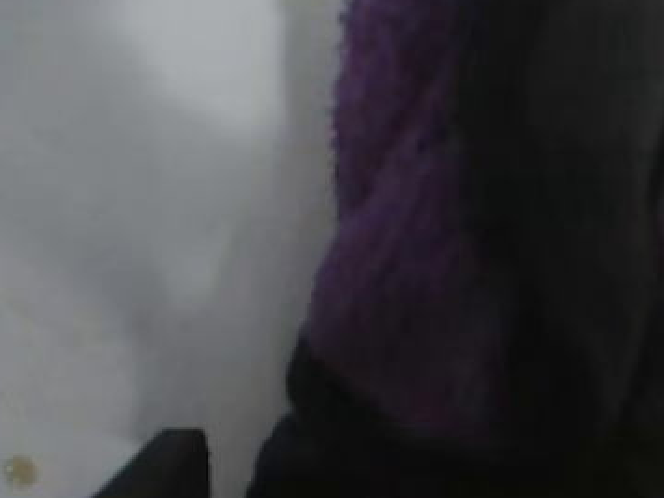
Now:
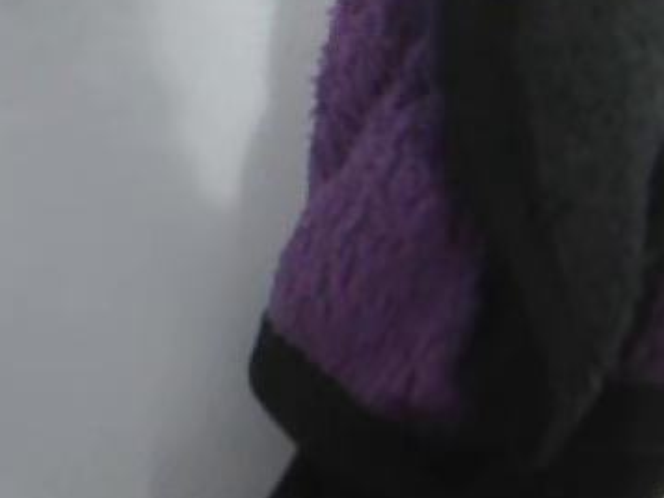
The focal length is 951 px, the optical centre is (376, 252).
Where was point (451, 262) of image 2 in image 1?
moved
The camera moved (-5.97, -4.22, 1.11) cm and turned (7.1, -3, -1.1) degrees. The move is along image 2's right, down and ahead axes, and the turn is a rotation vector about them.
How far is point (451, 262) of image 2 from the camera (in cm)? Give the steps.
In image 1: it moved, so can't triangulate
Estimated depth ≈ 9.5 cm
